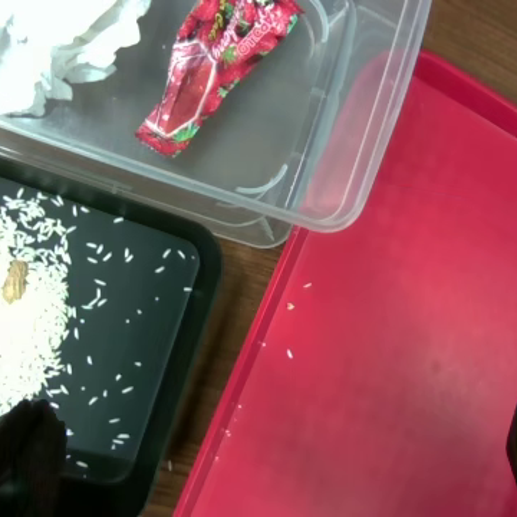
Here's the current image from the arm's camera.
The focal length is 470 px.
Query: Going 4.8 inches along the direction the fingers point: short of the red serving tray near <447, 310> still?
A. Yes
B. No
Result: A.
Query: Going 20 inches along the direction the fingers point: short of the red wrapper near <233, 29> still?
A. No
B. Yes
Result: A.
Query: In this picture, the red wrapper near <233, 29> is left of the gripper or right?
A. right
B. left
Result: B.
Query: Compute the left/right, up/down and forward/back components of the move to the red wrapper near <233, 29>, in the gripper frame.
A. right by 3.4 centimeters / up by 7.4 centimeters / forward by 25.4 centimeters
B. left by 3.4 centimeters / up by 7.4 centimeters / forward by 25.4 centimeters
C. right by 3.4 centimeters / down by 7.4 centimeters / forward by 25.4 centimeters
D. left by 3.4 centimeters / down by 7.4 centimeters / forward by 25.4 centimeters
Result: B.
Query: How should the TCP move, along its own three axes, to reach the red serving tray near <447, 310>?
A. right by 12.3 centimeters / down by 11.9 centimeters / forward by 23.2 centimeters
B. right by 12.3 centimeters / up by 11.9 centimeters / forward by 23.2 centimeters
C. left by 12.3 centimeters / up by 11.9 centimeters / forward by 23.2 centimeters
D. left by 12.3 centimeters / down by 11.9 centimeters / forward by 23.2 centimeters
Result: A.
